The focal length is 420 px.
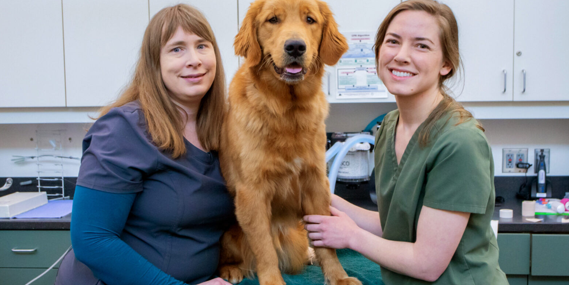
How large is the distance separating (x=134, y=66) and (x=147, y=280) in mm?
717

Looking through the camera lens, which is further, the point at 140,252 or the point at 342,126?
the point at 342,126

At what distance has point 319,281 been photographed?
1.36 meters

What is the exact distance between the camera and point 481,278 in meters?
1.01

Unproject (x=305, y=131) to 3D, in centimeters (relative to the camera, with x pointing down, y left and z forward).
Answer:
(-4, -7, 132)

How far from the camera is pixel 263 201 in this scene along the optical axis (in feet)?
4.31

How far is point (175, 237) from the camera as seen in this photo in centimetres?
120

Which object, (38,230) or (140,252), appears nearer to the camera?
(140,252)

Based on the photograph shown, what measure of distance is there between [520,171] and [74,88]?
9.86 feet

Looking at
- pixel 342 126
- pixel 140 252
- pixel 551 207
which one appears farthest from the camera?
pixel 342 126

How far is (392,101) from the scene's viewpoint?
267 centimetres

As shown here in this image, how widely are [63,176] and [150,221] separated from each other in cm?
231

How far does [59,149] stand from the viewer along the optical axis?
316 cm

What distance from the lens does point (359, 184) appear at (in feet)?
8.96

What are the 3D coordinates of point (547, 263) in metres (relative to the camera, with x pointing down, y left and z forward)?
(0.64, -1.38, 2.13)

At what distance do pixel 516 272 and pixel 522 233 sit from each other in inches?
8.2

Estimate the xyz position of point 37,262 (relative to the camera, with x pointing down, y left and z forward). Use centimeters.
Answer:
(68, 139, 242)

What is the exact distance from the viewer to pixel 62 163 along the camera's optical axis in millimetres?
3143

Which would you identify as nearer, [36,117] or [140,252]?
[140,252]

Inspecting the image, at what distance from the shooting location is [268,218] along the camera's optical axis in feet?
4.37

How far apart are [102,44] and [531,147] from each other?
2928mm

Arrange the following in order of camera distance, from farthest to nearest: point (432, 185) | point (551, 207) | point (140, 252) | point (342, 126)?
point (342, 126), point (551, 207), point (140, 252), point (432, 185)

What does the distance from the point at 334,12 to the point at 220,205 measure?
1.66 meters
